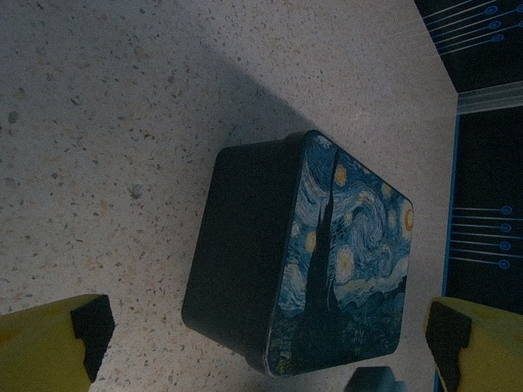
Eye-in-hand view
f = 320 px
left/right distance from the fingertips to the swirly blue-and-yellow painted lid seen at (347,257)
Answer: right by 51 millimeters
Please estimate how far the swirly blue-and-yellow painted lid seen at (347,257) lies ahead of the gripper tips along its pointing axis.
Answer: 93 millimeters
